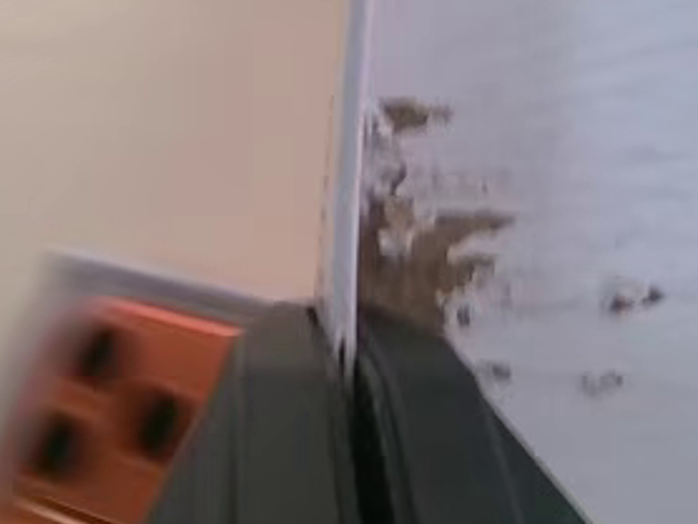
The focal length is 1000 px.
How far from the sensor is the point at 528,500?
0.07 m

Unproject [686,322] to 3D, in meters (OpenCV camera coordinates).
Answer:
(0.042, 0.007, 0.128)

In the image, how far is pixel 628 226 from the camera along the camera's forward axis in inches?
5.17

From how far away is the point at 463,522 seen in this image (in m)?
0.07

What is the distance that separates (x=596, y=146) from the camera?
5.34 inches

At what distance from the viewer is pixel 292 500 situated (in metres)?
0.07

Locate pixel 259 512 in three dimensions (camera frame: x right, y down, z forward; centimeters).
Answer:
(-0.6, 1.6, 6.4)

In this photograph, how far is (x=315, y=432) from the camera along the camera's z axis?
7.1cm

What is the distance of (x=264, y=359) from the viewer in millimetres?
78

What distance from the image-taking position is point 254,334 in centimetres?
8.4

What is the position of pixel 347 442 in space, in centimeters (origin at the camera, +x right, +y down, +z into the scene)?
(0.0, 1.3, 7.3)

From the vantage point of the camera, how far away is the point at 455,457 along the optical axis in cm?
7.0
